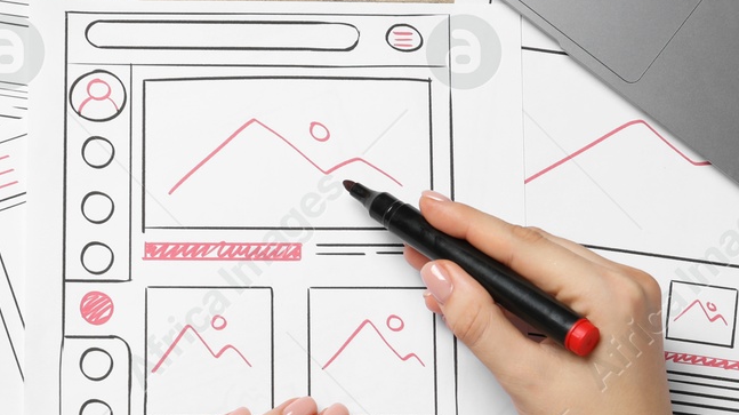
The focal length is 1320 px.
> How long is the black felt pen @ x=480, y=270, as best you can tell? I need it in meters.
About 0.118 m
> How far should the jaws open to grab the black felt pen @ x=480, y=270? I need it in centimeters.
About 1.0 cm
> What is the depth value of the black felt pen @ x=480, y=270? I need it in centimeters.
About 51.8 cm
